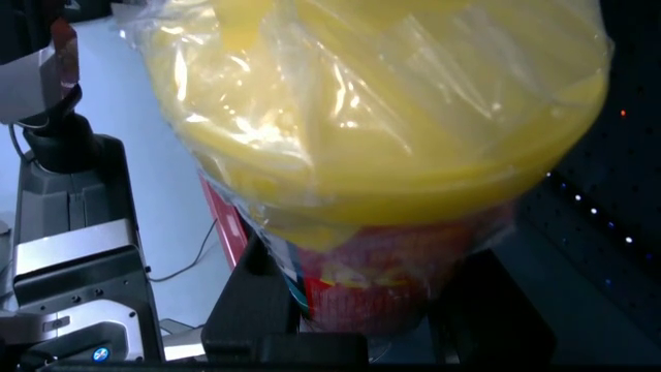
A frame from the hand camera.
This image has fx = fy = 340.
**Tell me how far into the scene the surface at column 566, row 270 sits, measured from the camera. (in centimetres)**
31.9 centimetres

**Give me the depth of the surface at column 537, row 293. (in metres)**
0.321 metres

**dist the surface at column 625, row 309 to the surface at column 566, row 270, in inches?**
1.9 inches

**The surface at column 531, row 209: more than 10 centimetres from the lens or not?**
yes

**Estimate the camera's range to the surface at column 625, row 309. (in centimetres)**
28.6 centimetres

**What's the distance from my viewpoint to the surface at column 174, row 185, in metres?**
1.361 metres

